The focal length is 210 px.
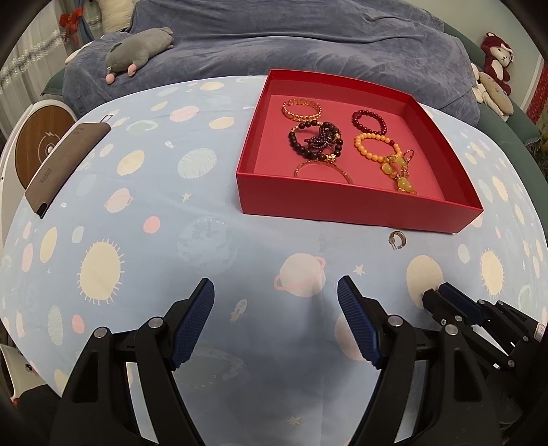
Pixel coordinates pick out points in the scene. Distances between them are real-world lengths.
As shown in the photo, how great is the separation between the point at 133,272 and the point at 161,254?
0.113ft

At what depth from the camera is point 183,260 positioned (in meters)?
0.16

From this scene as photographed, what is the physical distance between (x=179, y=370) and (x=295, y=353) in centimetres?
8.9

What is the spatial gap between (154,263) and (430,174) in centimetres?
33.6

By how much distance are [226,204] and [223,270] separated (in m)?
0.06

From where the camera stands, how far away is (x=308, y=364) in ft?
0.41

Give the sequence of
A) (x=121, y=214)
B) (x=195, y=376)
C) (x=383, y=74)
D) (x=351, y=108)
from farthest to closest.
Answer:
(x=383, y=74)
(x=351, y=108)
(x=121, y=214)
(x=195, y=376)

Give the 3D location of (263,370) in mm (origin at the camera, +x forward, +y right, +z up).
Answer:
(123, -8, -105)

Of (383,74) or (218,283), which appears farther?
(383,74)

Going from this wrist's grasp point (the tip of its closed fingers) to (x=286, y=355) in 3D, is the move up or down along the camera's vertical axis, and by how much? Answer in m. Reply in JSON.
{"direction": "down", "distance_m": 0.059}

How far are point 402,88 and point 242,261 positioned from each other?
3.197 feet

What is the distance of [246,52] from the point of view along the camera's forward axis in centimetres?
62.6

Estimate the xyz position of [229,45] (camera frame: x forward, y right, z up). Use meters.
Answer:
(0.703, -0.207, 0.823)

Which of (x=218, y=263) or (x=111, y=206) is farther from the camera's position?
(x=111, y=206)

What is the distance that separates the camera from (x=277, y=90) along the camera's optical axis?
0.29 meters

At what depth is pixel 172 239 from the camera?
0.566 feet

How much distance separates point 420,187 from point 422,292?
0.13 m

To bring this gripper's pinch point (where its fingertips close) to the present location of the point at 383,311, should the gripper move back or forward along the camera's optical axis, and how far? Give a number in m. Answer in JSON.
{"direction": "back", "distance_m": 0.049}

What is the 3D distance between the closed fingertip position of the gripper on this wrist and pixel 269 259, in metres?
0.04

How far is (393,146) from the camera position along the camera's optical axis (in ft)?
0.80

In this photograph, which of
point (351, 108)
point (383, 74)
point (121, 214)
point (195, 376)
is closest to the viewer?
point (195, 376)

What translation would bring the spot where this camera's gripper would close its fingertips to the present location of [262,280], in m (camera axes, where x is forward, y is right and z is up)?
(0.027, -0.009, -0.009)

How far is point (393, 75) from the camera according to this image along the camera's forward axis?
0.63 m

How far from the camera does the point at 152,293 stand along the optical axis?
0.483 ft

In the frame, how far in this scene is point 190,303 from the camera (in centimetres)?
8.8

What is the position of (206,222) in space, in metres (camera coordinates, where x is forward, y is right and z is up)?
(0.181, -0.061, 0.001)

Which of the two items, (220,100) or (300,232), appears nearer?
(300,232)
